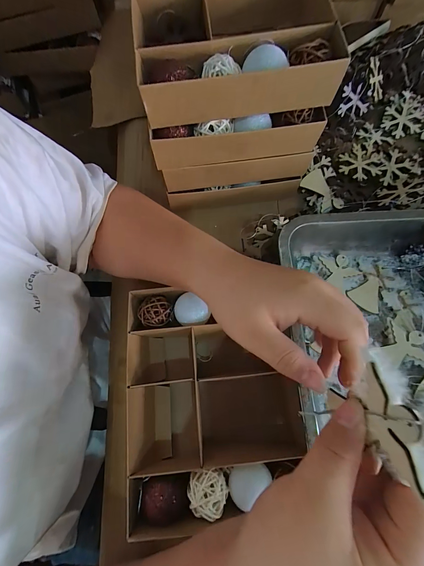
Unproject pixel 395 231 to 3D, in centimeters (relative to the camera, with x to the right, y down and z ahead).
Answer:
(20.9, -5.9, 30.6)

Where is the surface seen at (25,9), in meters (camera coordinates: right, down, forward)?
(-0.304, -0.446, 0.440)

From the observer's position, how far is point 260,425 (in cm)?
25.9

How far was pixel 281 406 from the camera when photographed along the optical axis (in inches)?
10.38

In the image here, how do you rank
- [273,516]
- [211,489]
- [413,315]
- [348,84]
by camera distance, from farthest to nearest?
[348,84]
[413,315]
[211,489]
[273,516]

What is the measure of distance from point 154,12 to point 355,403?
14.01 inches

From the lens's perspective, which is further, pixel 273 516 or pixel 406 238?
pixel 406 238

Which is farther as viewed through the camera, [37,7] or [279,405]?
[37,7]

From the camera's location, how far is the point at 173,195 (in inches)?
12.55

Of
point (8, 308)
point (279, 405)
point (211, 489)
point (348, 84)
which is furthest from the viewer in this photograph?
point (348, 84)

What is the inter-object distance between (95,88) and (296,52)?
35.6cm

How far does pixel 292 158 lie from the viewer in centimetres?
28.5

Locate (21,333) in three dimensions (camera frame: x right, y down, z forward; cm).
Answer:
(-14.5, 3.9, 20.5)

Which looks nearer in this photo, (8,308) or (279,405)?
(8,308)

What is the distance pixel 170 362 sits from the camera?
286mm

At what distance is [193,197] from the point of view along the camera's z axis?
32.2 centimetres

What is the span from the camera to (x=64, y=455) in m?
0.246

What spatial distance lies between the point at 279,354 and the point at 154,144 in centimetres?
20.8

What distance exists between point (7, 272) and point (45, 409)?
4.70 inches

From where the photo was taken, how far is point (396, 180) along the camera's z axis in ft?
1.144

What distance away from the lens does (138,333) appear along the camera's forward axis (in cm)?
26.5

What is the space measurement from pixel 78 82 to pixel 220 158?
461mm

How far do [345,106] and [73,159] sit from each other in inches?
14.06
